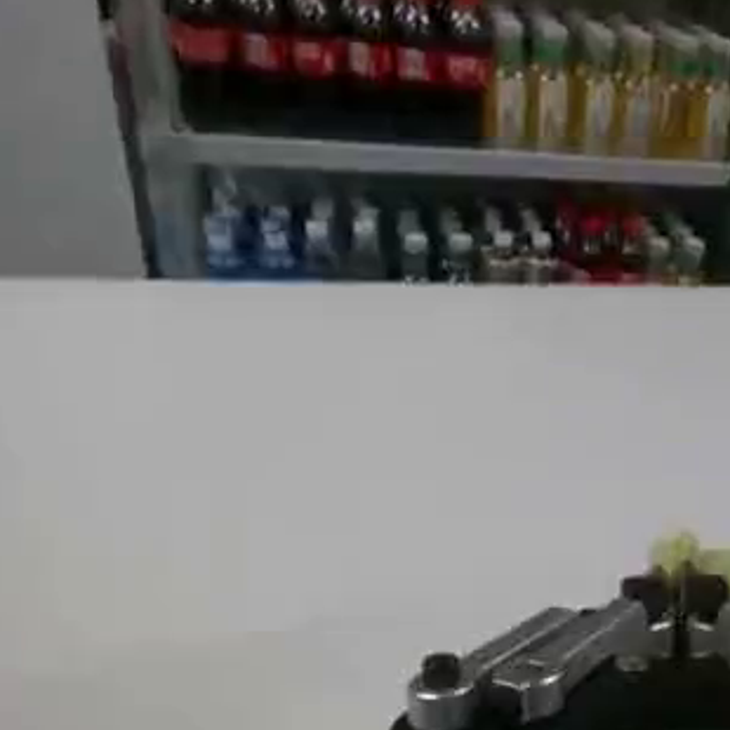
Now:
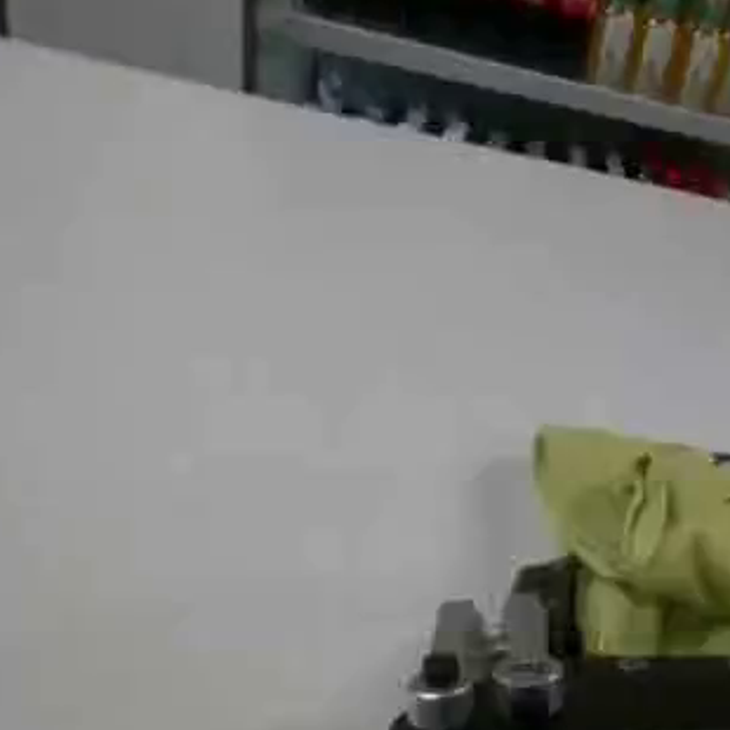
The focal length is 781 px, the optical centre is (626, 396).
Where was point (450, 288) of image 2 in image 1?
[425, 477]
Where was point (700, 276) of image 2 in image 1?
[658, 388]
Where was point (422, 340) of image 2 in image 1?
[413, 554]
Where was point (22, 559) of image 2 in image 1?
out of view
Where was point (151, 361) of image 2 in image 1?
[151, 667]
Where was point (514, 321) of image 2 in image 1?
[496, 502]
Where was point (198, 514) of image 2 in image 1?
out of view
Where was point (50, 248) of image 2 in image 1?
[9, 545]
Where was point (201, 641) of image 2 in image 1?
out of view
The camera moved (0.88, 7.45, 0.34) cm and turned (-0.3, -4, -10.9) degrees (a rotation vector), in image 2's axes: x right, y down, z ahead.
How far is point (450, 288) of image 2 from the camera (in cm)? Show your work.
Same point in image 1: (425, 477)
Lens distortion: small
Without the rotation = (425, 477) rotated by (0.3, 4, 10.9) degrees = (471, 438)
Disparity in y = 438 - 288 = 150 px
Pixels from centre = 438 - 396 = 42 px
Depth = (focal length * move down - pixels from centre * move ahead) / disparity = (781 * 7.45 - 42 * 0.34) / 150 = (5818.45 - 14.28) / 150 = 5804.17 / 150 = 38.7 cm
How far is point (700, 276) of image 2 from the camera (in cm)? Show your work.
Same point in image 1: (658, 388)
Lens distortion: small
Without the rotation = (658, 388) rotated by (0.3, 4, 10.9) degrees = (714, 395)
Disparity in y = 395 - 276 = 119 px
Pixels from centre = 395 - 396 = -1 px
Depth = (focal length * move down - pixels from centre * move ahead) / disparity = (781 * 7.45 - (-1) * 0.34) / 119 = (5818.45 - (-0.34)) / 119 = 5818.79 / 119 = 48.9 cm
